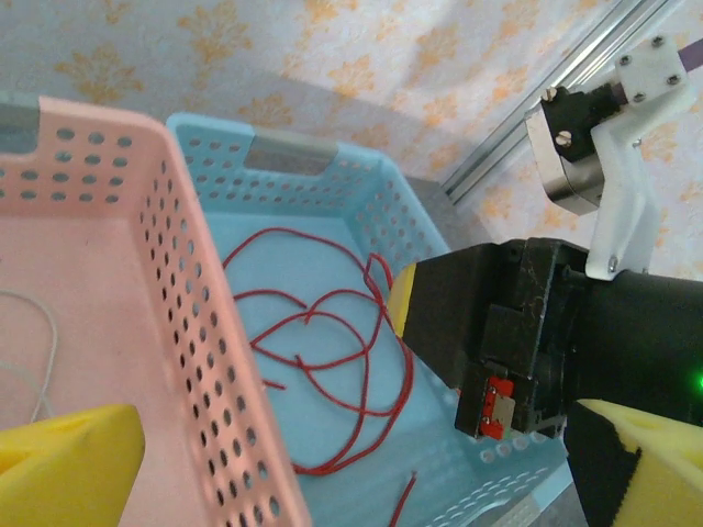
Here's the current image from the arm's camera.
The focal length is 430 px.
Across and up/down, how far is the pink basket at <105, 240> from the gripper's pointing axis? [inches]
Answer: 6.4 left, 1.5 down
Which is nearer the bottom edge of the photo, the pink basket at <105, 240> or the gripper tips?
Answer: The gripper tips.
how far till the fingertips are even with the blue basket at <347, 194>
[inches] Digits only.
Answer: 13.0
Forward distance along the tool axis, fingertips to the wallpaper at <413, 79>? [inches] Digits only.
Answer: 17.1
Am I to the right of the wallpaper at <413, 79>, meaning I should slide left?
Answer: No.
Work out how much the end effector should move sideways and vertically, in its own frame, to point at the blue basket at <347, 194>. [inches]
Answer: 0.2 left, 1.9 down
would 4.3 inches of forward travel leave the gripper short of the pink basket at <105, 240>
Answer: Yes.
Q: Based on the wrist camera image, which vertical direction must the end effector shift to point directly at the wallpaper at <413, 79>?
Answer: up
